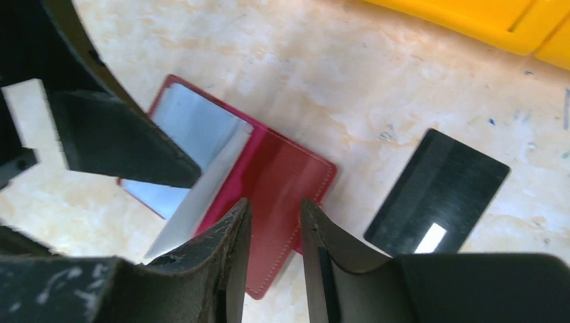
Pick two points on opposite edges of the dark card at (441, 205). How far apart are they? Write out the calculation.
Real size ~ 5.2 cm
Endpoints: (398, 179), (473, 225)
Apparent size = sqrt((473 - 398)**2 + (225 - 179)**2) = 88 px
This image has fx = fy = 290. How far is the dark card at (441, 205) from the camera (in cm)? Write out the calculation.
Depth = focal length * real size / apparent size = 290 * 5.2 / 88 = 17.1 cm
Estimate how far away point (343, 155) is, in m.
0.201
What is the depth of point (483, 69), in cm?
18.1
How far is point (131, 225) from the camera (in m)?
0.243
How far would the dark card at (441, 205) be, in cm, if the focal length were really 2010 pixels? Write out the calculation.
Depth = focal length * real size / apparent size = 2010 * 5.2 / 88 = 118.8 cm
